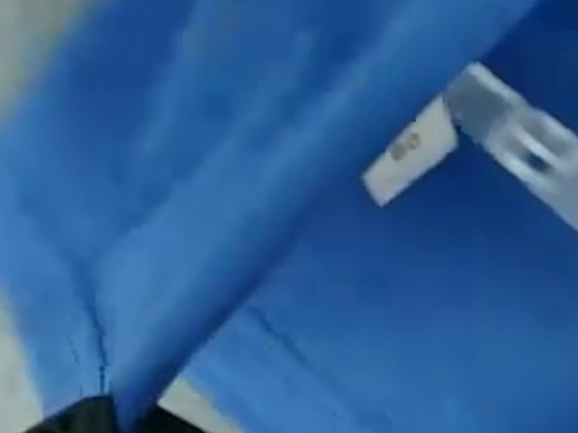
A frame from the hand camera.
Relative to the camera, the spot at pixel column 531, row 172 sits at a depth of 179 millimeters.
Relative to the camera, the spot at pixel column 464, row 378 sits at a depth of 186 millimeters.
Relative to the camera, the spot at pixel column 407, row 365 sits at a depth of 187 millimeters.
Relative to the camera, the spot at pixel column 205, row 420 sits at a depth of 191 millimeters.
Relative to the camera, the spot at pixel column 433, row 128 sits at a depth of 180 millimeters.
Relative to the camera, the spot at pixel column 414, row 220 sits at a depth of 182 millimeters.
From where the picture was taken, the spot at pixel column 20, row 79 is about 189 millimeters away.
